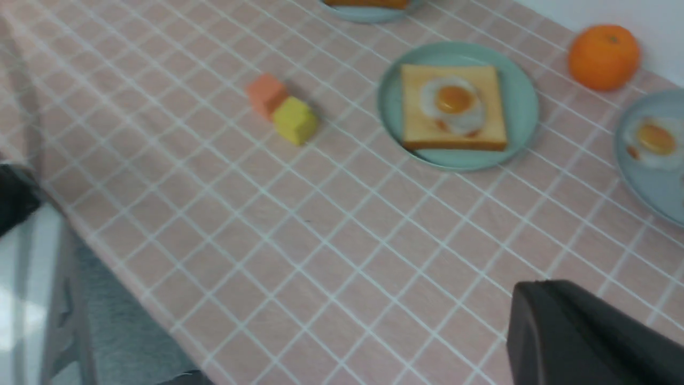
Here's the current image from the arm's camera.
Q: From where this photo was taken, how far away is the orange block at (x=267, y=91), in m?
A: 0.552 metres
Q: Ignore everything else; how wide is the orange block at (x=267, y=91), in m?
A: 0.040 metres
